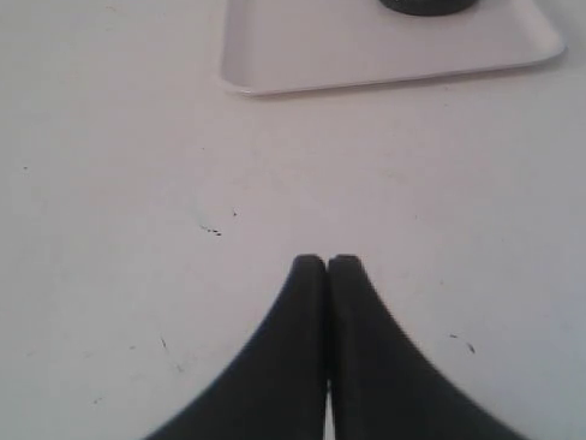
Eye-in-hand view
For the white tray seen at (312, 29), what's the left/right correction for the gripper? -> Looks like 0.6 cm left.
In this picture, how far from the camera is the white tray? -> 49.2 cm, roughly.
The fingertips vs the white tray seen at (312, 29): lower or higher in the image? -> In the image, the fingertips appear lower than the white tray seen at (312, 29).
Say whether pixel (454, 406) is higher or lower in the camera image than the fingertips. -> Pixel (454, 406) is lower in the camera image.
